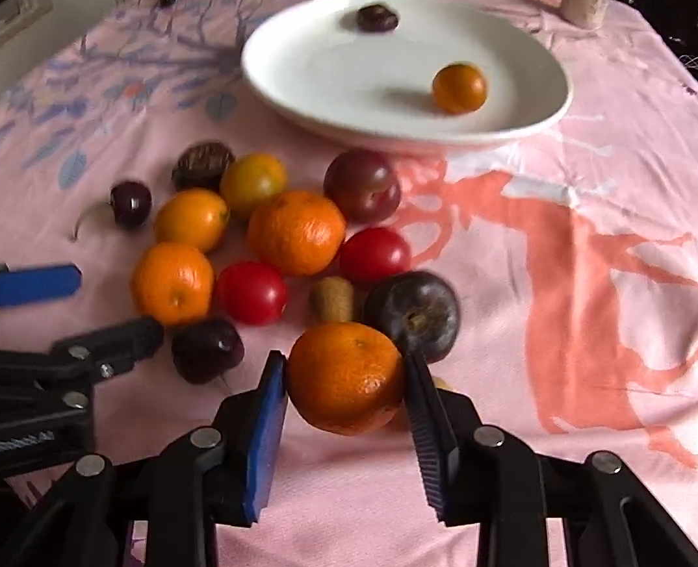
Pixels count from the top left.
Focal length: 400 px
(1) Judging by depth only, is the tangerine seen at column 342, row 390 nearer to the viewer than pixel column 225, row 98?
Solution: yes
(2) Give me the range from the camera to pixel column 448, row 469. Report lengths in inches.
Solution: 2.8 in
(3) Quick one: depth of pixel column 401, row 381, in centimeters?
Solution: 11.6 cm
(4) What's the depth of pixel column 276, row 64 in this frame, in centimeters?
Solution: 27.7 cm
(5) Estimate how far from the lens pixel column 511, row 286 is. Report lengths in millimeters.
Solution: 191 mm
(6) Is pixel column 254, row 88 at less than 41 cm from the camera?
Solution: yes
